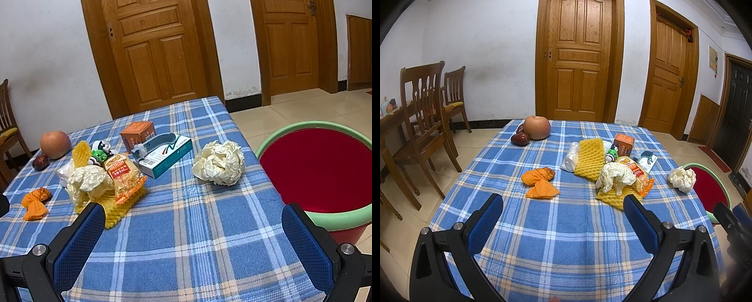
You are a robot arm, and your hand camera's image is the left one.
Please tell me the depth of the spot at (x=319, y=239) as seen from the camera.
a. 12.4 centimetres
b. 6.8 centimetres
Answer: b. 6.8 centimetres
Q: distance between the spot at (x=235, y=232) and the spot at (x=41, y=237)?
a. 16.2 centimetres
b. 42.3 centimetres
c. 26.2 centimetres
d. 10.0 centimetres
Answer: c. 26.2 centimetres
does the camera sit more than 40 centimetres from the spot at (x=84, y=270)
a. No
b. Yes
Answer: a. No
